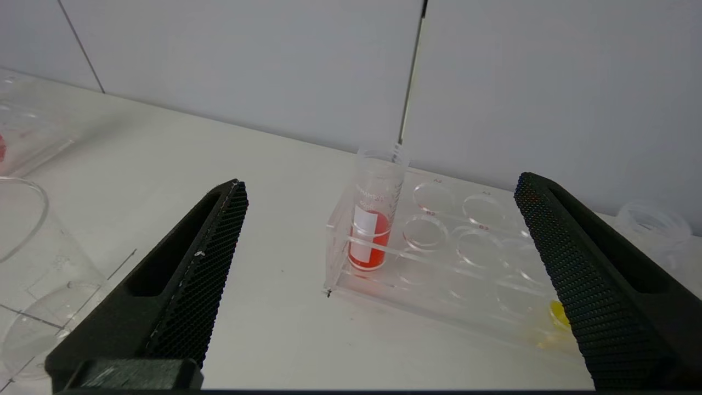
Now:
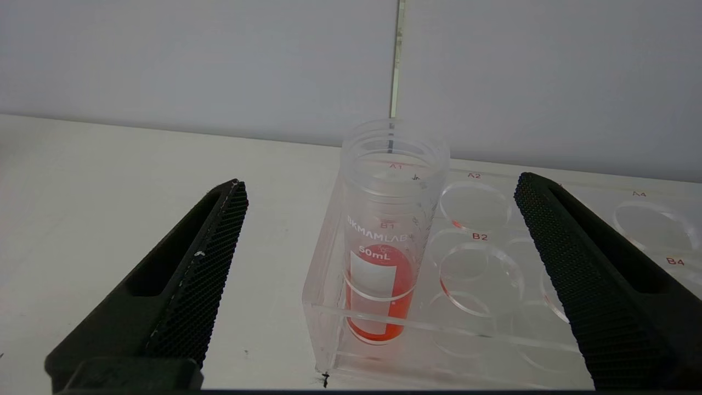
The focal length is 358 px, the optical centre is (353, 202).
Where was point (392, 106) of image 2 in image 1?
[402, 130]
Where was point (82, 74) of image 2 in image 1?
[188, 79]
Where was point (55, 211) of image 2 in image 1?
[162, 170]
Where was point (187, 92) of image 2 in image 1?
[259, 101]
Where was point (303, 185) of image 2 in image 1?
[331, 177]
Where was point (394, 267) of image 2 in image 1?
[376, 215]
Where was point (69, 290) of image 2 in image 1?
[173, 220]
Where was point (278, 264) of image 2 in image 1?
[308, 224]
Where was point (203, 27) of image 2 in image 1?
[280, 60]
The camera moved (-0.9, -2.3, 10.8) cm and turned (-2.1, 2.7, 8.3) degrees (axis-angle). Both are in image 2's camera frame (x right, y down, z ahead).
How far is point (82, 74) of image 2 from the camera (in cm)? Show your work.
In image 1: (188, 79)
Lens distortion: small
With the camera's turn undone = (188, 79) rotated by (2.1, -2.7, -8.3) degrees = (147, 88)
Parallax in x = 147 − 82 = 65 px
Pixels from centre = 147 − 353 = -206 px
Depth = (focal length × move right − pixels from centre × move ahead) ÷ parallax = (358 × (-0.9) − (-206) × 10.8) ÷ 65 = (-322.2 − (-2224.8)) ÷ 65 = 1902.6 ÷ 65 = 29.3 cm
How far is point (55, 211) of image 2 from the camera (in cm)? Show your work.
In image 1: (162, 170)
Lens distortion: small
With the camera's turn undone = (162, 170) rotated by (2.1, -2.7, -8.3) degrees = (136, 186)
Parallax in x = 136 − 55 = 81 px
Pixels from centre = 136 − 353 = -217 px
Depth = (focal length × move right − pixels from centre × move ahead) ÷ parallax = (358 × (-0.9) − (-217) × 10.8) ÷ 81 = (-322.2 − (-2343.6)) ÷ 81 = 2021.4 ÷ 81 = 25.0 cm
